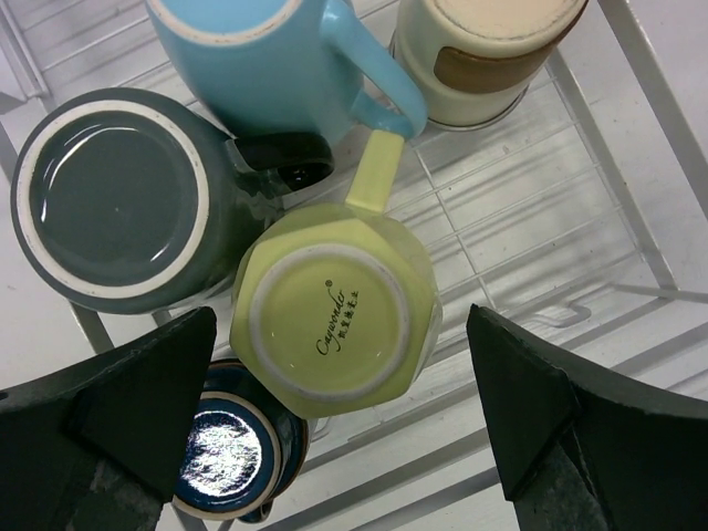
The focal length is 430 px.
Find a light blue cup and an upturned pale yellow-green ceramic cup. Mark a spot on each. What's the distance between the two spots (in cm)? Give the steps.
Light blue cup: at (257, 58), depth ≈ 13.9 cm
Upturned pale yellow-green ceramic cup: at (332, 326), depth ≈ 12.9 cm
Difference in the image plane ≈ 8.9 cm
Depth difference = 13.9 - 12.9 = 1.0 cm
Straight-line distance = sqrt(difference in the image plane^2 + depth difference^2) = sqrt(8.9^2 + 1.0^2) = 9.0 cm
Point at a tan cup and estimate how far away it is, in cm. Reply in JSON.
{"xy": [490, 65], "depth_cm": 16.1}
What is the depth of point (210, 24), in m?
0.133
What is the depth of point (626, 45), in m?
0.177
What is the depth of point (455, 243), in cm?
28.2
